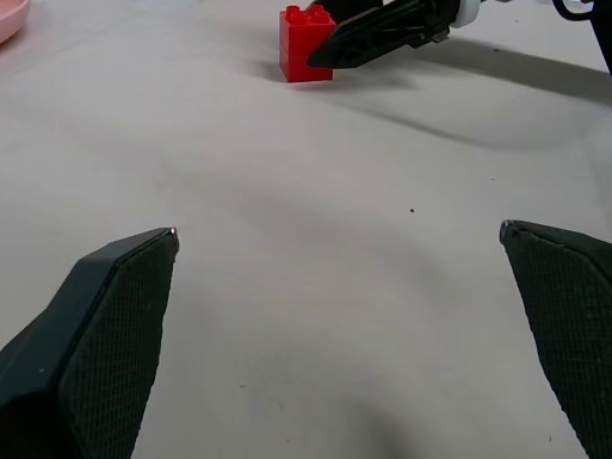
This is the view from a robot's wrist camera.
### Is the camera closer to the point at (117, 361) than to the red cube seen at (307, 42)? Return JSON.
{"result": true}

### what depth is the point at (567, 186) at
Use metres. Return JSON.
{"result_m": 0.231}

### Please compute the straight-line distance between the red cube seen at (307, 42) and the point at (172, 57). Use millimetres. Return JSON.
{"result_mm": 107}

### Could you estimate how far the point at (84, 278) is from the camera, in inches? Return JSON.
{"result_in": 2.8}

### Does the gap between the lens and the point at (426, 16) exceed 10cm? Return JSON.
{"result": true}

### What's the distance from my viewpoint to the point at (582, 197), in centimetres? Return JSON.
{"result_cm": 22.5}

